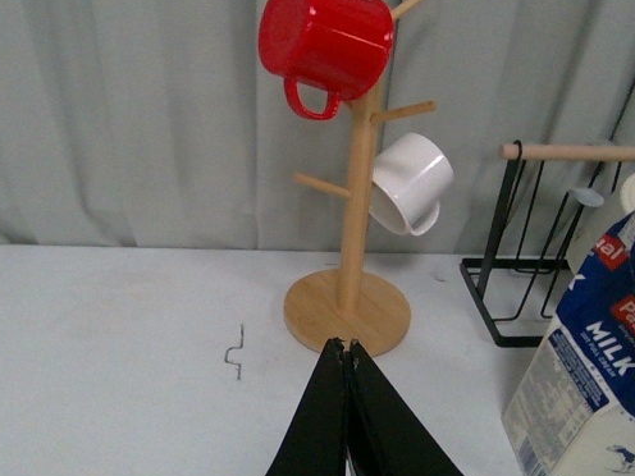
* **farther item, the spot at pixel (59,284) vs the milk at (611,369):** the spot at pixel (59,284)
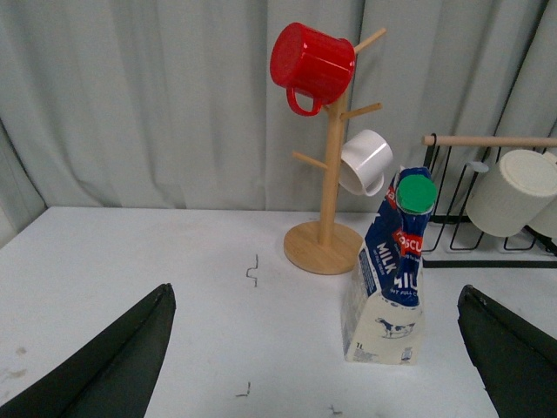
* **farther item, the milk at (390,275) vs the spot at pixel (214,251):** the spot at pixel (214,251)
